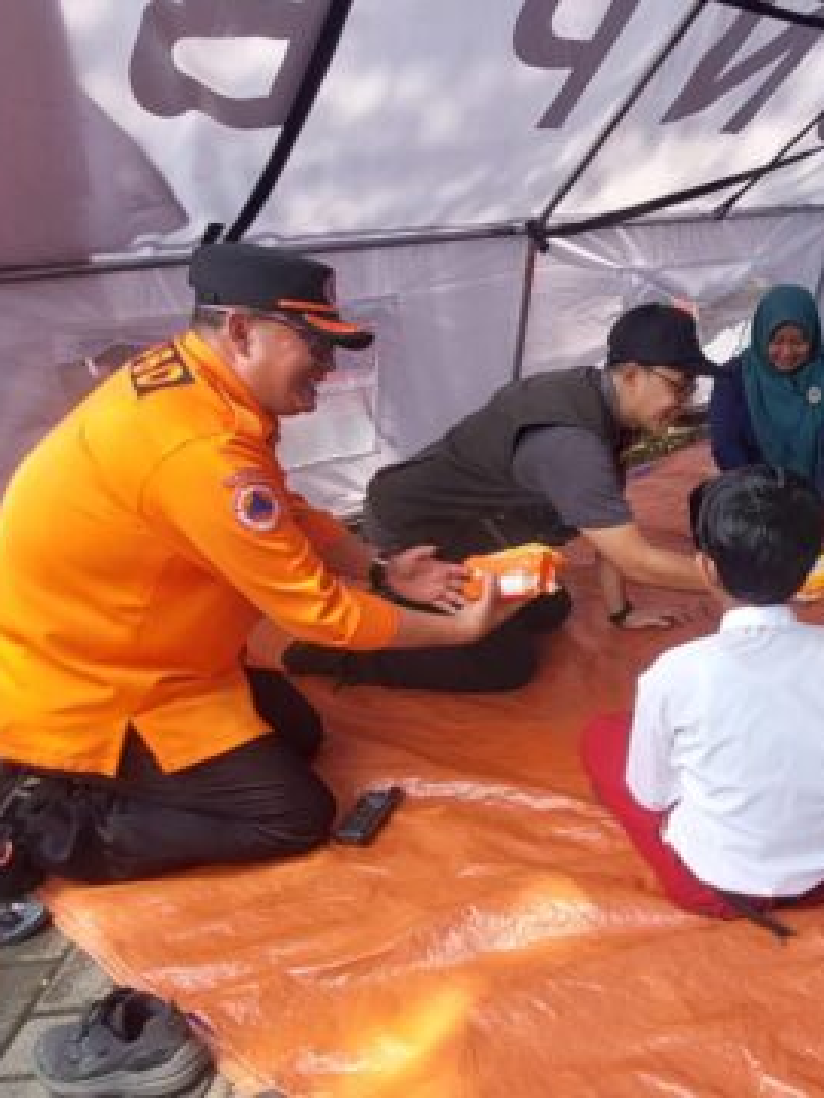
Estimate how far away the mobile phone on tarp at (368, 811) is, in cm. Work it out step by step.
Opposite edges: (393, 785), (345, 844)
Physical size ≈ 19.2 cm
Apparent size = sqrt((393 - 345)^2 + (844 - 785)^2) = 76 px
Focal length ≈ 1010 px
Depth = focal length * physical size / apparent size = 1010 * 19.2 / 76 = 255.2 cm
